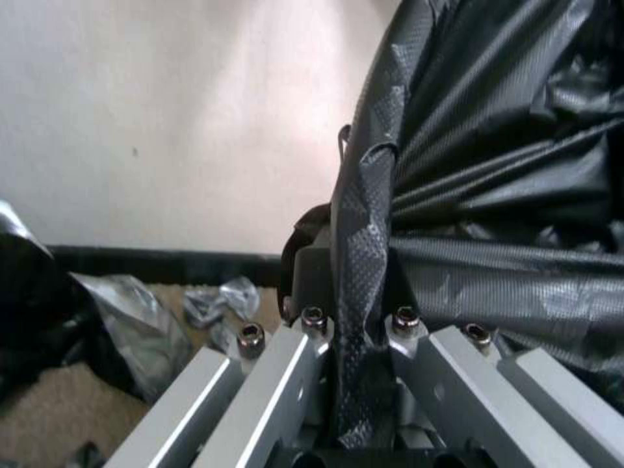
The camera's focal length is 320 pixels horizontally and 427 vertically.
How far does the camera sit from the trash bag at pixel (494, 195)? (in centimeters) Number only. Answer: 16.1
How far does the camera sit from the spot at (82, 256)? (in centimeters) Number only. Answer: 39.8
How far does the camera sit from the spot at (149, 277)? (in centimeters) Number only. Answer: 44.1
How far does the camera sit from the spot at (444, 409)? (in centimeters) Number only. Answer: 8.2
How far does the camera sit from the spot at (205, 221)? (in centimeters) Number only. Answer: 42.2
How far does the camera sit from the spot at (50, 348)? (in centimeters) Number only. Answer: 32.5
